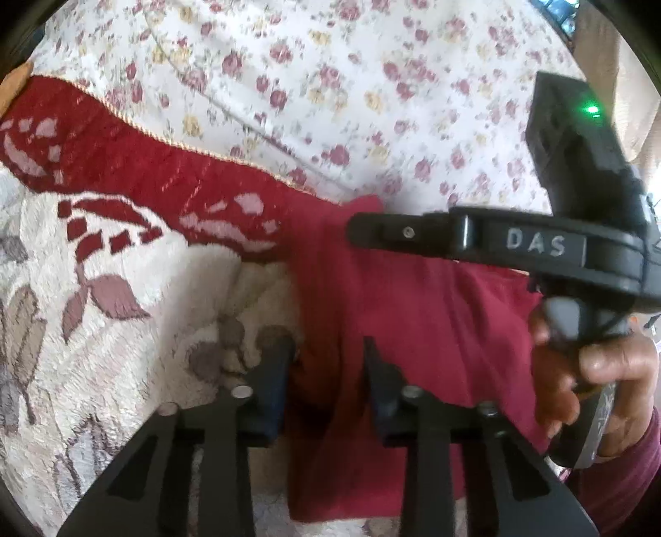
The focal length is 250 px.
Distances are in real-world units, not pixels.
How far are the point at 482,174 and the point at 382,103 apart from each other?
185 millimetres

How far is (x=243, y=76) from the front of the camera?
0.641 feet

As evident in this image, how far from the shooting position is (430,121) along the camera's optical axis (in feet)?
0.842

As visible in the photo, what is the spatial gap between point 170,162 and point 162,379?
0.699ft

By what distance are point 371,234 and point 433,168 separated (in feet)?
0.768

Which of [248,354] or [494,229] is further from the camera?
[248,354]

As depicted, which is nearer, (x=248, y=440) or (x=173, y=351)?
(x=248, y=440)

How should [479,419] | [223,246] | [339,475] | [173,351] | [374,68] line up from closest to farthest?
[479,419] < [339,475] < [173,351] < [223,246] < [374,68]

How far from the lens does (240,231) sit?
186 mm

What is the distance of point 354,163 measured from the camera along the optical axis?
274 mm

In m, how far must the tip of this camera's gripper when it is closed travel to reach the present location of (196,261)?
0.104

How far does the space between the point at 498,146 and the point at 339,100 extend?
0.848ft

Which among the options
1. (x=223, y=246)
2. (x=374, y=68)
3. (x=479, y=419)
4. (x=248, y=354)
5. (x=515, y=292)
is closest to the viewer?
(x=479, y=419)

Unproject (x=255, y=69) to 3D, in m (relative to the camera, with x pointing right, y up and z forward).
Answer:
(-0.076, 0.222, 0.195)

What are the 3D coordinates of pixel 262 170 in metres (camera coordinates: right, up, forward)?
(-0.072, 0.119, 0.258)

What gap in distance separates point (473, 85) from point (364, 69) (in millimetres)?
164

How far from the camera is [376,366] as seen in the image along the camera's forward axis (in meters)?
0.096

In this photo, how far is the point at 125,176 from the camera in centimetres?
17.3

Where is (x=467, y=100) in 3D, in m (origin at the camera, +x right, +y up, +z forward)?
(0.192, 0.244, 0.246)

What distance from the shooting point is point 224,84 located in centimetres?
19.5

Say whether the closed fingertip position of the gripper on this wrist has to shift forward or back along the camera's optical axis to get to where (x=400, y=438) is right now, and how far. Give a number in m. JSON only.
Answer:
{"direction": "back", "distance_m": 0.065}

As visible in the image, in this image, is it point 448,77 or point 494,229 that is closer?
point 494,229

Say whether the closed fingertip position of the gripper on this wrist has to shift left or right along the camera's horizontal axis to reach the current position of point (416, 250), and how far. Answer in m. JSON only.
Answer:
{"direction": "right", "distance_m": 0.040}

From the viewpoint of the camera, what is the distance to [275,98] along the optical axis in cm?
21.7

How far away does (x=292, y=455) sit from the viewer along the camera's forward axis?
0.115 meters

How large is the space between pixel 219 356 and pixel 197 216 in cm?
12.3

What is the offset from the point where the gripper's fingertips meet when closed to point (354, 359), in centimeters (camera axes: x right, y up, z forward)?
(1.2, -0.2, -2.1)
